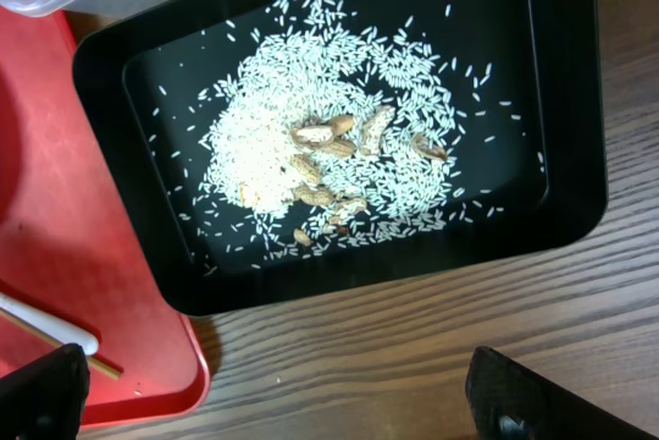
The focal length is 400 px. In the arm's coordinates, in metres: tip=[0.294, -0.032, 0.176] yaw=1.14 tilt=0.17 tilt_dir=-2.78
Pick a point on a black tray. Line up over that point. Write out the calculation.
Black tray: pixel (529, 36)
Spot straight below the gripper: (311, 191)
Gap right in the image: about 0.119 m
Gap up in the image: about 0.093 m
Image right, in the arm's axes = (cos(yaw), sin(yaw)) = (cos(1.14), sin(1.14)) = (0.418, 0.909)
Image up, in the arm's axes = (-sin(yaw), cos(yaw)) = (-0.909, 0.418)
Move = gap right * image right + gap up * image up = 0.119 * (0.418, 0.909) + 0.093 * (-0.909, 0.418) = (-0.035, 0.147) m
Target = tip + move = (0.294, -0.032) + (-0.035, 0.147) = (0.259, 0.115) m
Distance to move = sqrt((-0.035)^2 + 0.147^2) = 0.151 m
Lined up before the move (within 0.02 m)? 0.151 >= 0.02, so no
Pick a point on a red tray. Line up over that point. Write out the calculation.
Red tray: pixel (51, 240)
Spot straight below the gripper: (311, 191)
Gap right in the image: about -0.204 m
Gap up in the image: about -0.049 m
Image right, in the arm's axes = (cos(yaw), sin(yaw)) = (cos(1.14), sin(1.14)) = (0.418, 0.909)
Image up, in the arm's axes = (-sin(yaw), cos(yaw)) = (-0.909, 0.418)
Move = gap right * image right + gap up * image up = -0.204 * (0.418, 0.909) + (-0.049) * (-0.909, 0.418) = (-0.041, -0.206) m
Target = tip + move = (0.294, -0.032) + (-0.041, -0.206) = (0.253, -0.238) m
Distance to move = sqrt((-0.041)^2 + (-0.206)^2) = 0.210 m
Lined up before the move (within 0.02 m)? 0.210 >= 0.02, so no
